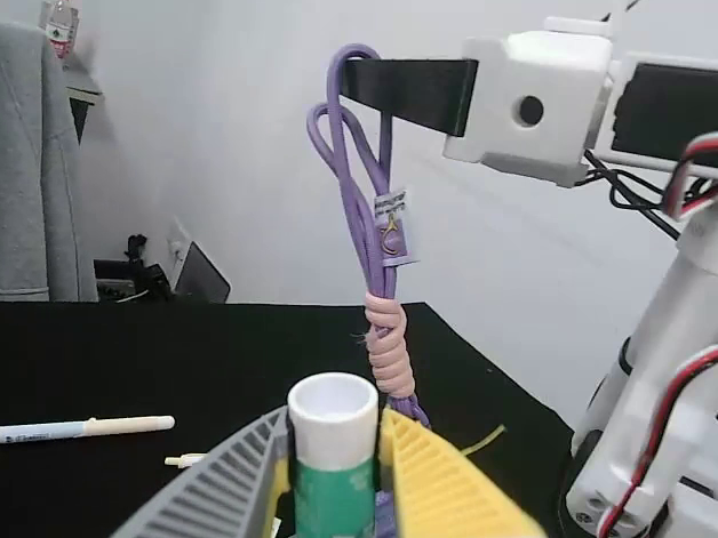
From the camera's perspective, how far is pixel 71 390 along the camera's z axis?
44.7 centimetres

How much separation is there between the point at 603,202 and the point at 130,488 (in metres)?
0.744

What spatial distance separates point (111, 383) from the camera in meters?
0.467

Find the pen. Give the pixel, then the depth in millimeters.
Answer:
(84,428), 416 millimeters

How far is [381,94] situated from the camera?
0.227 meters

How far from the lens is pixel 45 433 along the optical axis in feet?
1.320

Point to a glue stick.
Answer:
[330, 452]

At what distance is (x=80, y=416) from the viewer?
430 millimetres

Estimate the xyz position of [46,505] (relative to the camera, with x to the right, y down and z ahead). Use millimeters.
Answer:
(-217, 164, 356)

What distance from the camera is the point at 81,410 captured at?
43.4 cm

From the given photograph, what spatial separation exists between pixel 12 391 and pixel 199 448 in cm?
16.0

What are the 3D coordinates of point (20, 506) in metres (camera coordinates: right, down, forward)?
(-0.231, 0.162, 0.349)

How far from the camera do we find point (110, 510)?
37.2cm

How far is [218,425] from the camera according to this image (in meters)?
0.473

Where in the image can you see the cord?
(348, 183)
